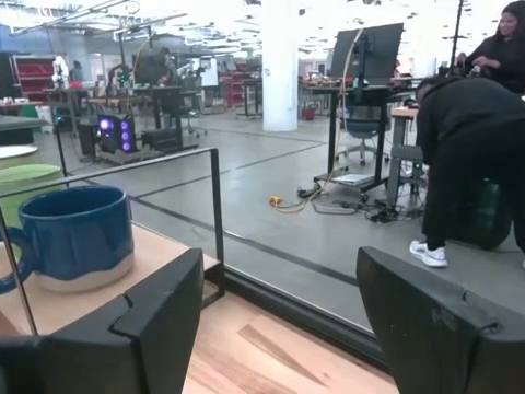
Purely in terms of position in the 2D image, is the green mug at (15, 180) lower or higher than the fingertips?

Higher.

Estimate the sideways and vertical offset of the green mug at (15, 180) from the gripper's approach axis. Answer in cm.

Left 27.3 centimeters, down 6.5 centimeters.

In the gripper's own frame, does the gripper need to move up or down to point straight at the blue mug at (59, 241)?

Down.

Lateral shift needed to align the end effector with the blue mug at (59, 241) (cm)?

Left 18.9 centimeters.

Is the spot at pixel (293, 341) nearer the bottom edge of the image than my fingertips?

Yes.

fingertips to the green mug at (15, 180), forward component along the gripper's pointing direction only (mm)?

285 millimeters.

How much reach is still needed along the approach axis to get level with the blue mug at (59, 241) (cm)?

20.5 centimeters.

